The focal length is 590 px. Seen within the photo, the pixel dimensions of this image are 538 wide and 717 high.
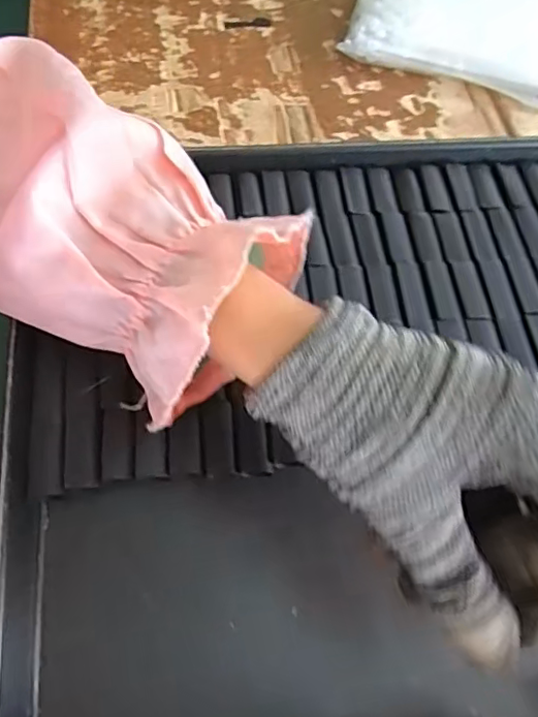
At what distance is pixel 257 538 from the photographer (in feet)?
0.894

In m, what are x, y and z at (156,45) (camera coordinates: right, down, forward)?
(-0.076, -0.214, 0.365)

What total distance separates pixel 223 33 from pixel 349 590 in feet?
1.129

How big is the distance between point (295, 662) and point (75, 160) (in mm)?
215

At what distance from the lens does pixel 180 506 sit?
269 mm

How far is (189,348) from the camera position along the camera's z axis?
192 mm

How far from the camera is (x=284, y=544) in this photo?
0.897 feet

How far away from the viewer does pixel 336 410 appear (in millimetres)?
190

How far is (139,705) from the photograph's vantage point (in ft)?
0.813

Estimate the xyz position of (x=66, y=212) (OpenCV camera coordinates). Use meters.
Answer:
(-0.076, -0.055, 0.204)

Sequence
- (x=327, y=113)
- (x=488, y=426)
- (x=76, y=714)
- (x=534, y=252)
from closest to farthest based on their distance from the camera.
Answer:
(x=488, y=426)
(x=76, y=714)
(x=534, y=252)
(x=327, y=113)

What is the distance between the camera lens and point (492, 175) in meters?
0.352

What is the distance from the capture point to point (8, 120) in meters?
0.216

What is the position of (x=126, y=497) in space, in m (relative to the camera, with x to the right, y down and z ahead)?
(-0.065, 0.059, 0.266)

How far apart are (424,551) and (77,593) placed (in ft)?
0.468

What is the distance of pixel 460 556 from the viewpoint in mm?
198

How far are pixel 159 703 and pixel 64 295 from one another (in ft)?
0.530

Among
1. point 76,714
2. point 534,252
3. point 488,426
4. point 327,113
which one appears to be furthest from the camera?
point 327,113

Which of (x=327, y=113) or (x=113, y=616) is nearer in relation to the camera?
(x=113, y=616)

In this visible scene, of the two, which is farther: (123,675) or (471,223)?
(471,223)

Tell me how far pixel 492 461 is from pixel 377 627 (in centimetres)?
11.1

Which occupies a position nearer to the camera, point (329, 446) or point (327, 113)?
point (329, 446)
